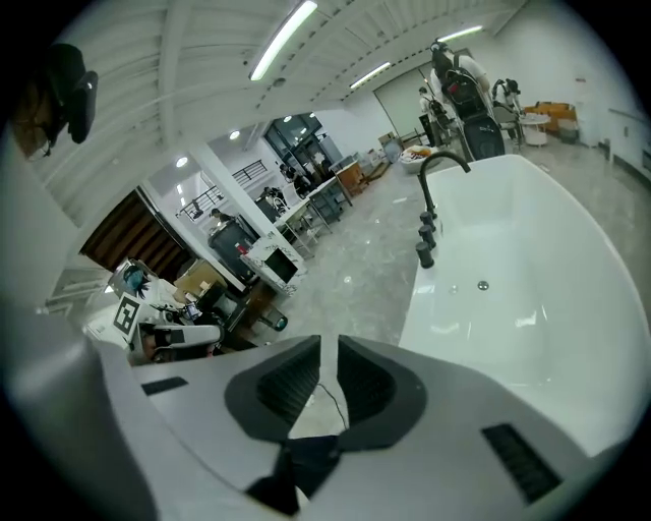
Report the depth value at the spot at column 300, row 153. Answer in a sentence.
Relative to the camera, the spot at column 300, row 153 sits at a depth of 647 centimetres.

Which is nearer to us in this shot, the spot at column 426, row 229 or the spot at column 307, row 239? Answer in a sentence.
Comparing the spot at column 426, row 229 with the spot at column 307, row 239, the nearer to the camera is the spot at column 426, row 229.

What depth would a depth sensor at the camera report for the spot at column 464, row 278? Answer in a sentence.
Measured from the camera, the spot at column 464, row 278 is 37 centimetres away.

Could you estimate how far the spot at column 366, row 156 is from the camera? Answer in a sentence.
The distance between the lens and the spot at column 366, row 156 is 502 centimetres.

How far off is the spot at column 307, row 239 from the spot at column 464, row 278? Answer in a sentence.
The straight-line distance between the spot at column 464, row 278 and the spot at column 307, row 239 is 248 centimetres.

Estimate how far from the lens the spot at column 293, row 302 is. Answer in a sentence.
From where the picture was taken, the spot at column 293, row 302 is about 191 centimetres away.

